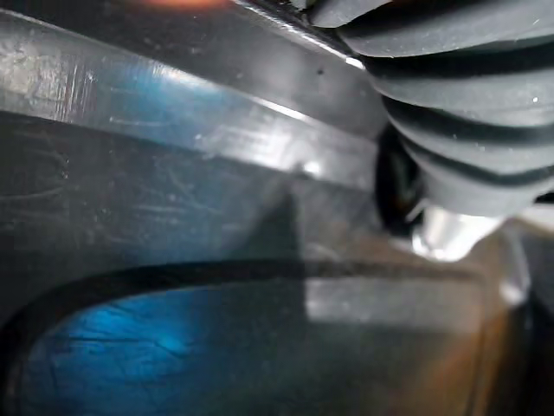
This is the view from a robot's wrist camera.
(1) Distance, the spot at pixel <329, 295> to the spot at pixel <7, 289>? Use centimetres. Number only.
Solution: 17
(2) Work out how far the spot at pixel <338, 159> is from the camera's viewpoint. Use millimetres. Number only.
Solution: 201
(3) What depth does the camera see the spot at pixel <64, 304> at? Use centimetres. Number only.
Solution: 12
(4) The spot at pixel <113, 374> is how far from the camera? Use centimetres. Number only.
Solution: 14
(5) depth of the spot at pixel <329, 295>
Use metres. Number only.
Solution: 0.18
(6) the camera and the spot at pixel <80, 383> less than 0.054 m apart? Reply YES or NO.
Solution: NO.
